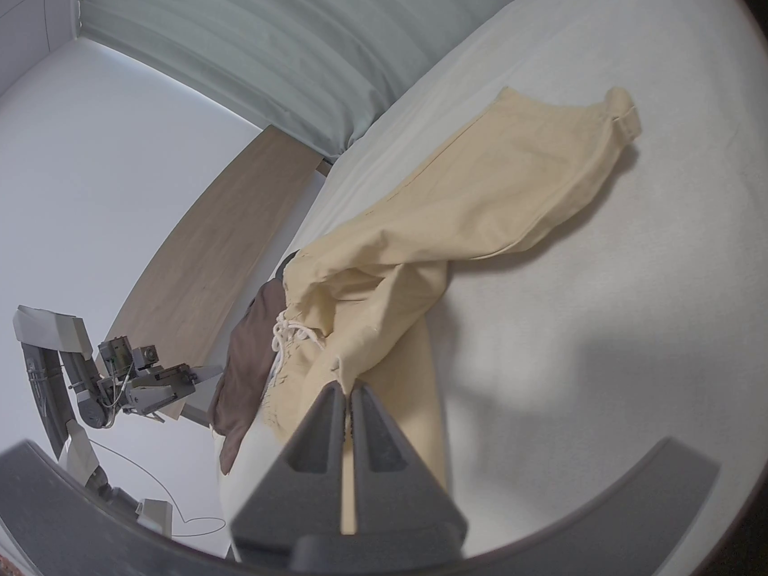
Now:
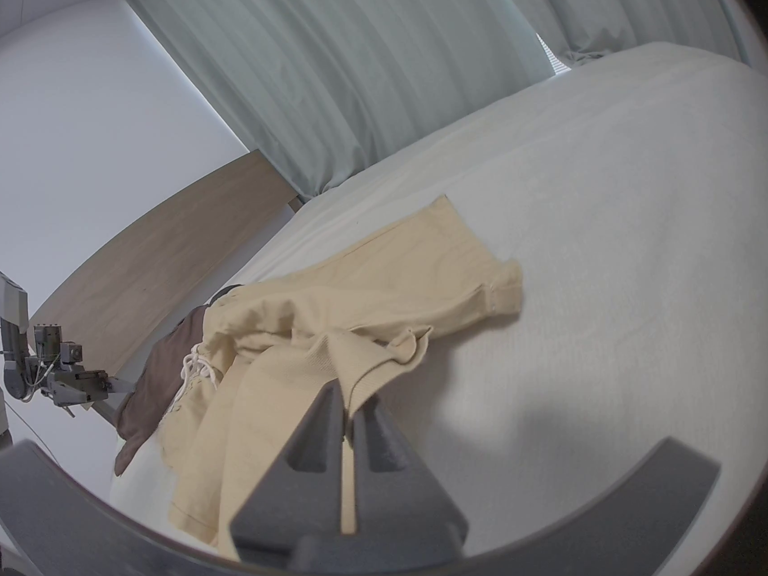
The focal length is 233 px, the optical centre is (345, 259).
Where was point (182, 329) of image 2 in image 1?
[256, 308]
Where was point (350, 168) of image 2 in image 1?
[371, 113]
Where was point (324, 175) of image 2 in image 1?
[346, 129]
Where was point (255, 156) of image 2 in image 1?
[270, 131]
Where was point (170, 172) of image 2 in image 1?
[194, 171]
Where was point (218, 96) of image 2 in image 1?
[215, 86]
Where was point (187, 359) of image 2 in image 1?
[276, 328]
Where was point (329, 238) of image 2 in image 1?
[386, 173]
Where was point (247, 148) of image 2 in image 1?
[260, 127]
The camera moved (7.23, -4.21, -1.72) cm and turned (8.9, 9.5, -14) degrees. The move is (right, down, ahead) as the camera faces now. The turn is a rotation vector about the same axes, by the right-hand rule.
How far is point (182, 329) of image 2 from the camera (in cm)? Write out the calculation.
In image 1: (256, 308)
Lens distortion: too large to triangulate
Depth by eye ≈ 47.7 cm
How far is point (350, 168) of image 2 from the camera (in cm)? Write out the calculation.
In image 1: (371, 113)
Lens distortion: too large to triangulate
Depth by eye ≈ 117.0 cm
